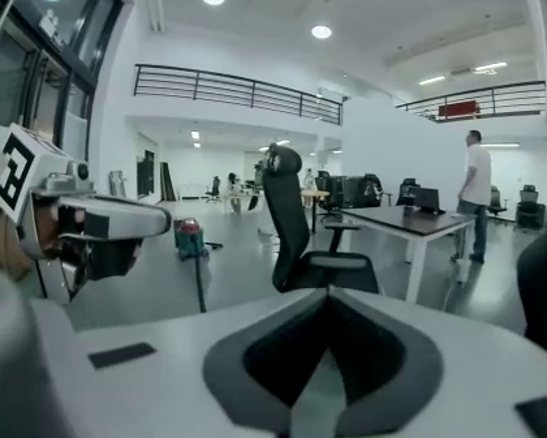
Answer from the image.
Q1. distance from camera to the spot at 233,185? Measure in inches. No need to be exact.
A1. 235 inches.

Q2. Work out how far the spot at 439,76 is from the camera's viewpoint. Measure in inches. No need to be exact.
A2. 194 inches.

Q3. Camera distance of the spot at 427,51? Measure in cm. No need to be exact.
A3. 399 centimeters.

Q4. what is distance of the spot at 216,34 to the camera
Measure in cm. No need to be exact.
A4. 427 centimeters.

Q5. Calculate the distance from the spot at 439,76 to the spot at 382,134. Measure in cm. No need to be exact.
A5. 540 centimeters.

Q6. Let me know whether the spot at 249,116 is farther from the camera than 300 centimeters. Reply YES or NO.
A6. YES.

